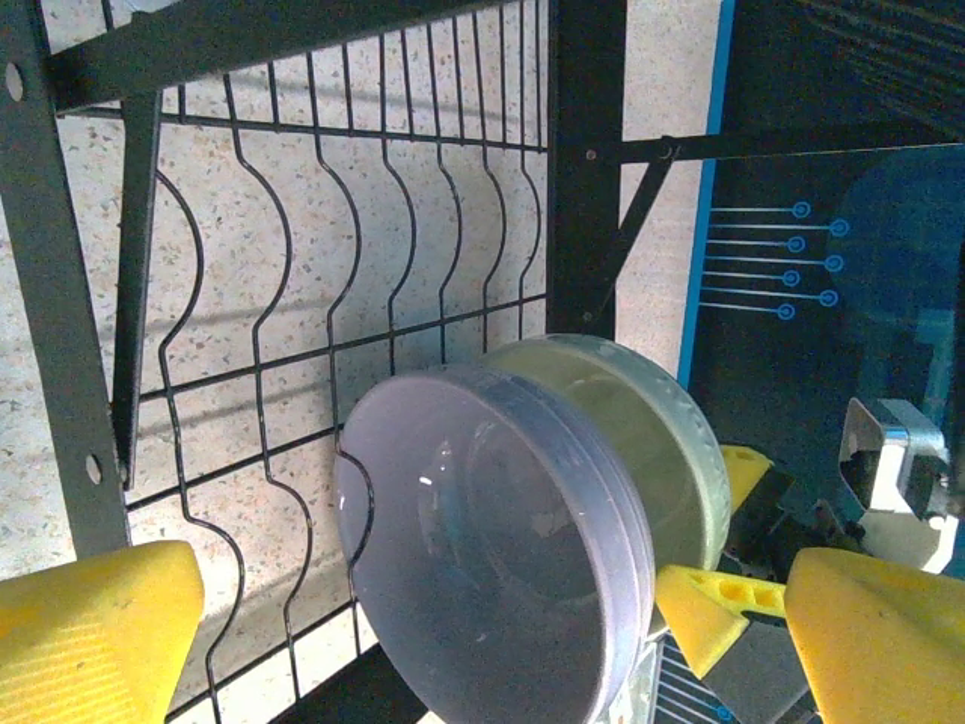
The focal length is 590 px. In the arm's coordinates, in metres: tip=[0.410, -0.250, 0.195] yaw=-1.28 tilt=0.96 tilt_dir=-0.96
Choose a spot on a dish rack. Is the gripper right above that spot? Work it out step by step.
Dish rack: pixel (269, 300)
Where the gripper would land: (71, 396)
Offset right in the image ≈ 0.079 m
Offset up in the image ≈ 0.026 m
Image right, in the arm's axes = (cos(yaw), sin(yaw)) = (cos(-1.28), sin(-1.28)) = (0.287, -0.958)
Image up, in the arm's axes = (-sin(yaw), cos(yaw)) = (0.958, 0.287)
Move = offset right × image right + offset up × image up = 0.079 × (0.287, -0.958) + 0.026 × (0.958, 0.287) = (0.048, -0.068) m
New position = tip + move = (0.410, -0.250) + (0.048, -0.068) = (0.458, -0.318) m
Length of the move = √(0.048² + (-0.068)²) = 0.083 m
Lined up (within 0.02 m)? 0.083 ≥ 0.02, so no
